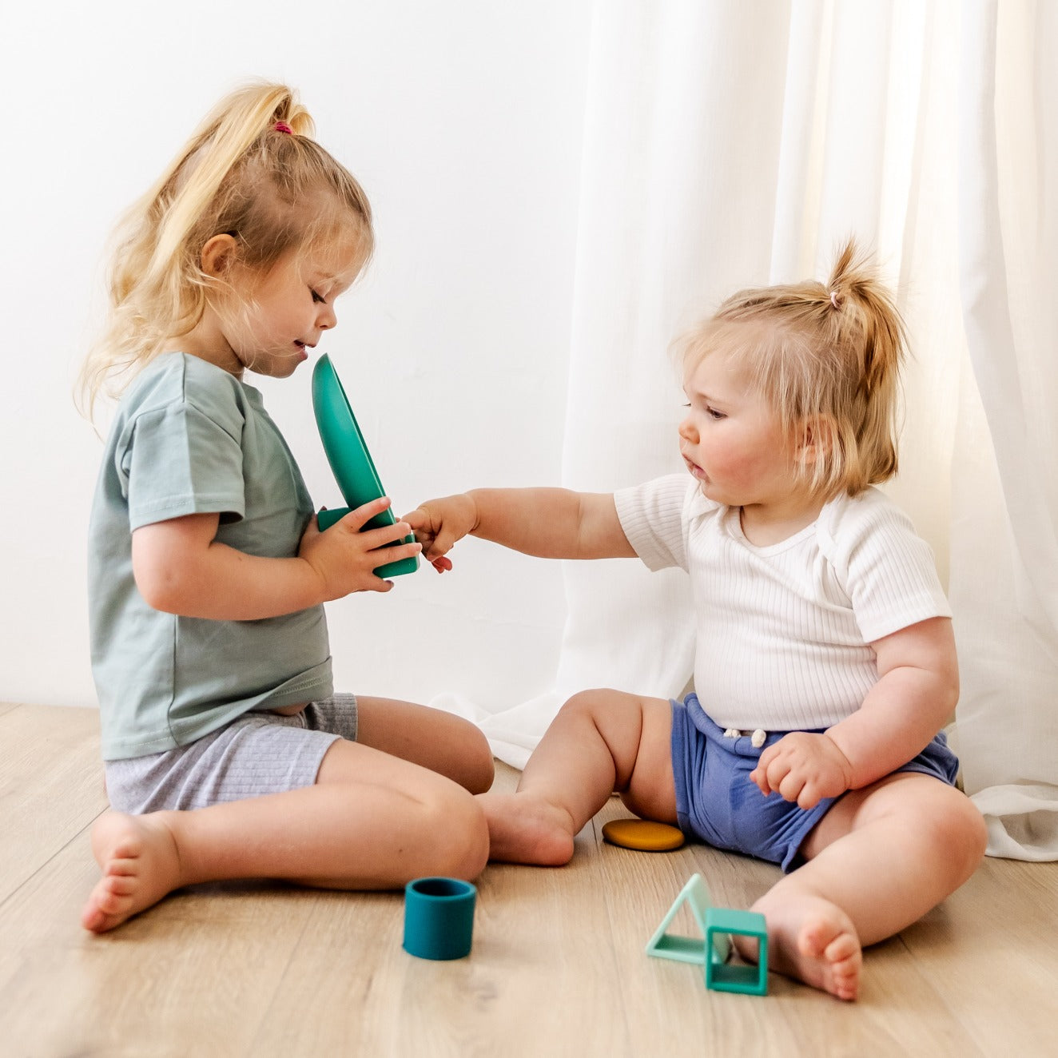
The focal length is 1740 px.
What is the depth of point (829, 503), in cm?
154.7
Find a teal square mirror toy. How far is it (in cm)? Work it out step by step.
Location: (350, 458)
Edge pixels: (316, 361), (391, 574)
Size in pixels = √((391 - 316)² + (574 - 361)²) = 226 px
Physical size ≈ 19.4 cm
Depth = focal length × physical size / size in pixels = 1740 × 19.4 / 226 = 149.4 cm
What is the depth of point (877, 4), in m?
1.708
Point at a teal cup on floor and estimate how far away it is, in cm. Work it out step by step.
Location: (438, 917)
Edge pixels: (436, 959), (441, 878)
Size in pixels = √((441 - 436)² + (959 - 878)²) = 81 px
Physical size ≈ 5.8 cm
Depth = focal length × physical size / size in pixels = 1740 × 5.8 / 81 = 124.6 cm
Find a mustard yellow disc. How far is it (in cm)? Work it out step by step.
Location: (642, 835)
Edge pixels: (602, 829), (682, 840)
Size in pixels = √((682 - 602)² + (840 - 829)²) = 81 px
Physical size ≈ 7.2 cm
Depth = focal length × physical size / size in pixels = 1740 × 7.2 / 81 = 154.7 cm
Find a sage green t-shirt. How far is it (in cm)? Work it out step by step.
Location: (260, 515)
Edge pixels: (192, 740), (196, 359)
Size in pixels = √((196 - 192)² + (740 - 359)²) = 381 px
Physical size ≈ 31.8 cm
Depth = focal length × physical size / size in pixels = 1740 × 31.8 / 381 = 145.2 cm
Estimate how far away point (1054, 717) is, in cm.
165.5
